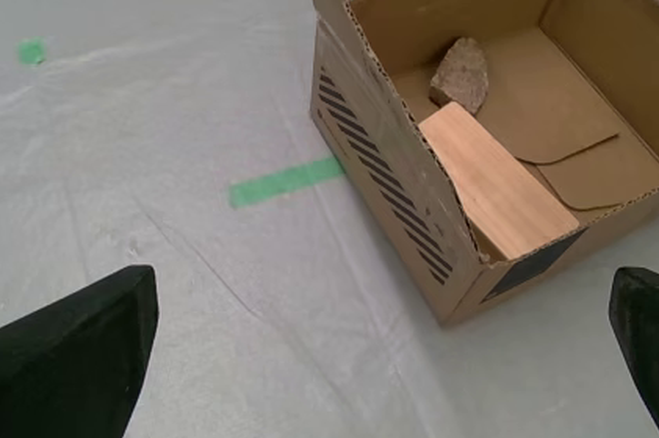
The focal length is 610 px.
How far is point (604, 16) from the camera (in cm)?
46.7
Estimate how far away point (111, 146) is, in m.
0.45
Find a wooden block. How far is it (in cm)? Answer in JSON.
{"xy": [460, 77], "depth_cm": 47.1}
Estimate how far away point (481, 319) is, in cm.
40.6
